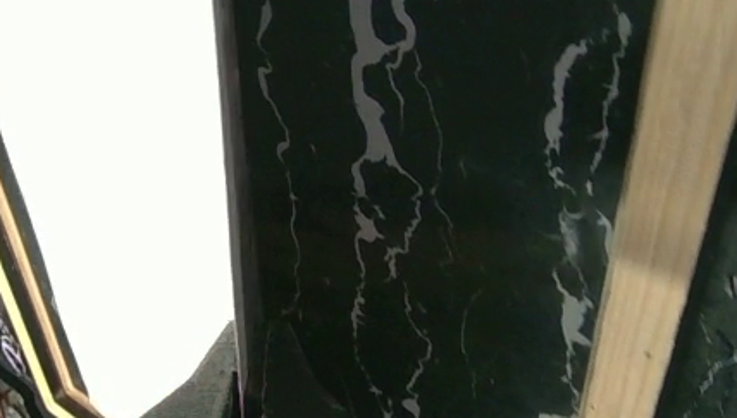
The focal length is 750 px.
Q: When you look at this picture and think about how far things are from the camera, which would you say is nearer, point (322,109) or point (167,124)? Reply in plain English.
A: Point (322,109) sits closer.
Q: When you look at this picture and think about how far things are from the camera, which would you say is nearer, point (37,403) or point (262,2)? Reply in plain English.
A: Point (262,2) sits closer.
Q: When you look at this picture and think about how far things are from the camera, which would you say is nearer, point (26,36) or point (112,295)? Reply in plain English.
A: Point (26,36) sits closer.
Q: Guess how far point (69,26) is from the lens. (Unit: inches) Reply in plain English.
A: It's roughly 10.7 inches from the lens.
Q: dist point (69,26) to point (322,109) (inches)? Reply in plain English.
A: Roughly 4.7 inches.
